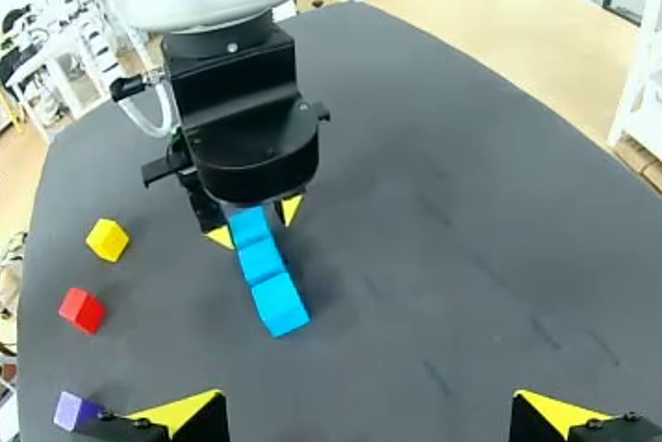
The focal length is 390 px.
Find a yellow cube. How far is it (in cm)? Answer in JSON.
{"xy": [108, 236], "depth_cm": 32.4}
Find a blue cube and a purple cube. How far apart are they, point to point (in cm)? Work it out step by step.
Blue cube: pixel (279, 301), depth ~ 26.5 cm
Purple cube: pixel (76, 411), depth ~ 21.7 cm
Gap across the image ~ 18.6 cm
Depth gap = 26.5 - 21.7 = 4.8 cm
Distance = sqrt(gap across the image**2 + depth gap**2) = sqrt(18.6**2 + 4.8**2) = 19.2 cm
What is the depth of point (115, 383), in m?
0.264
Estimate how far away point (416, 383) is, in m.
0.255
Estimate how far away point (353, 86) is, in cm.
46.8
